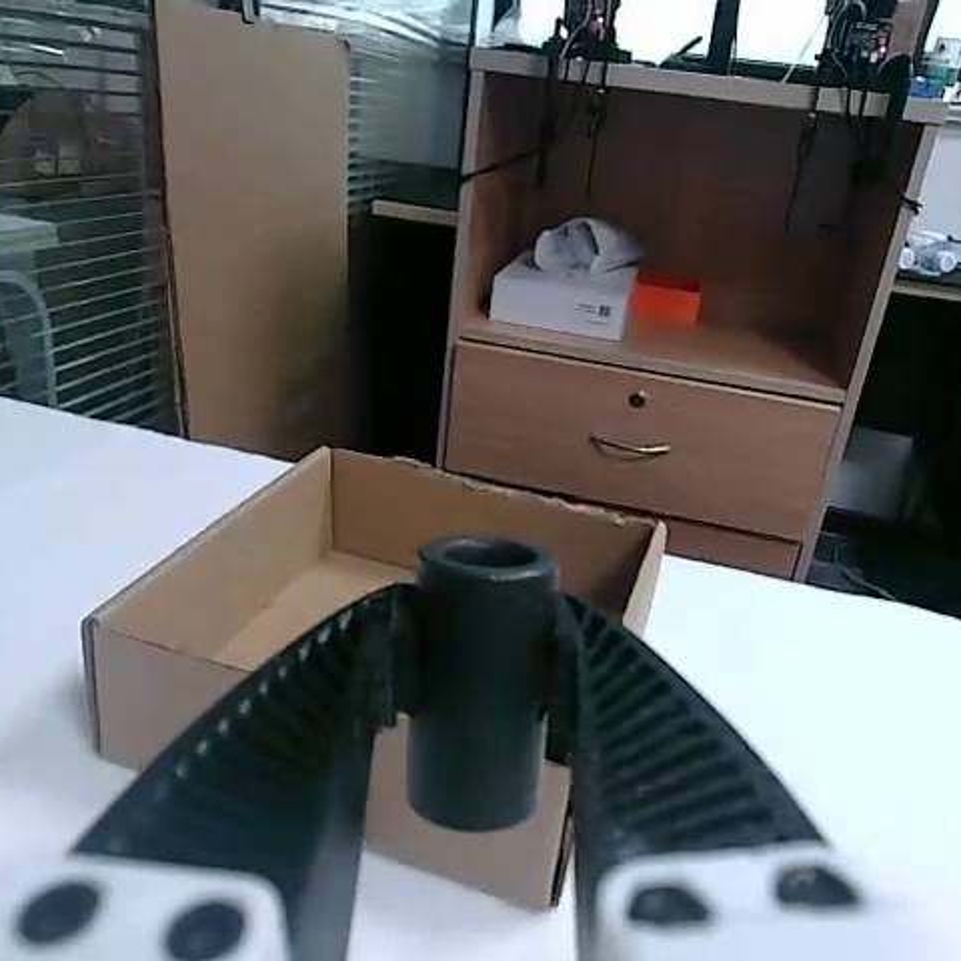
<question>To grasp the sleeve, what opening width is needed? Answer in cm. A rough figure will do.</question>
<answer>2 centimeters</answer>
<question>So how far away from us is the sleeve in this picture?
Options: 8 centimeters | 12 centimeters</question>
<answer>12 centimeters</answer>
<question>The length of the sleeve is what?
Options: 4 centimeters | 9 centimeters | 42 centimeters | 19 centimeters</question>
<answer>4 centimeters</answer>
